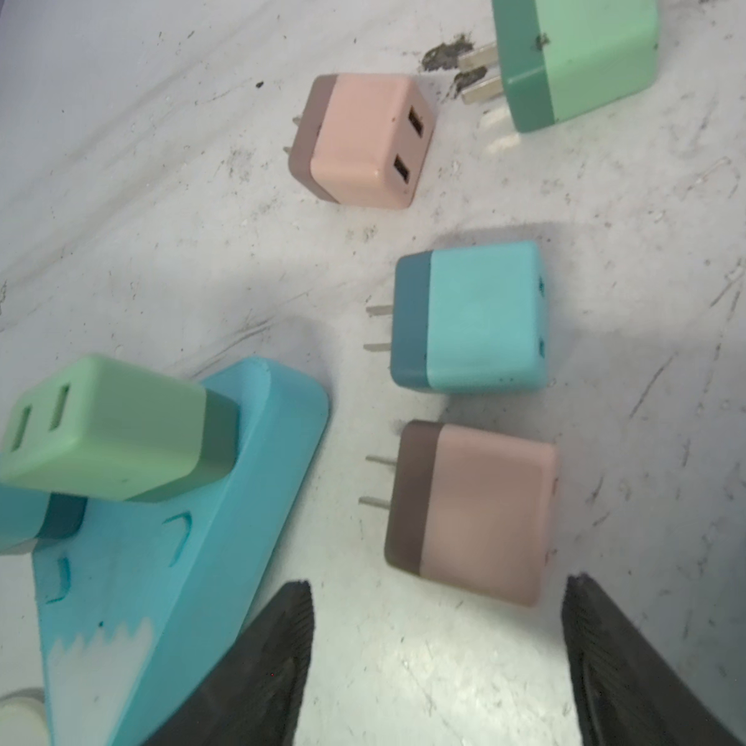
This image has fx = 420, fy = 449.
Please say which is closer to the gripper's fingertips: the blue triangular socket located at (204, 516) or the pink-and-brown plug located at (473, 510). the pink-and-brown plug
Tell me: which way should the gripper move sideways to avoid the green plug located at (102, 439), left or right? right
would the gripper's fingertips end up short of the green plug located at (102, 439) after going 1 centimeter forward? (yes/no) yes
